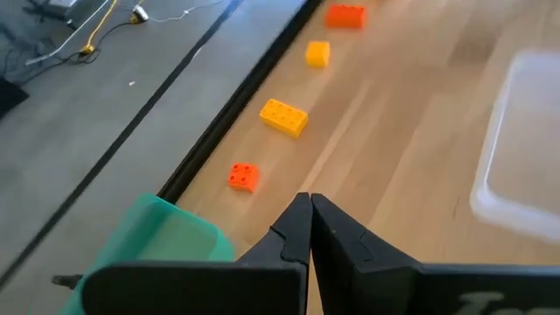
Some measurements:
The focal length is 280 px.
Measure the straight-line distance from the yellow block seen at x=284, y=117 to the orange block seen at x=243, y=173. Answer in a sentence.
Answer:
From the yellow block seen at x=284, y=117 to the orange block seen at x=243, y=173 it is 9.9 cm.
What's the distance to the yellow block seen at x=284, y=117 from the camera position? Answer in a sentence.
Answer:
From the lens, the yellow block seen at x=284, y=117 is about 40.2 cm away.
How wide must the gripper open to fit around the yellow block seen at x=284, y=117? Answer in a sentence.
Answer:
The real-world width of the yellow block seen at x=284, y=117 is close to 3.7 cm.
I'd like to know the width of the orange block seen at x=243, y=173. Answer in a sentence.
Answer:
The physical width of the orange block seen at x=243, y=173 comes out to 3.8 cm.
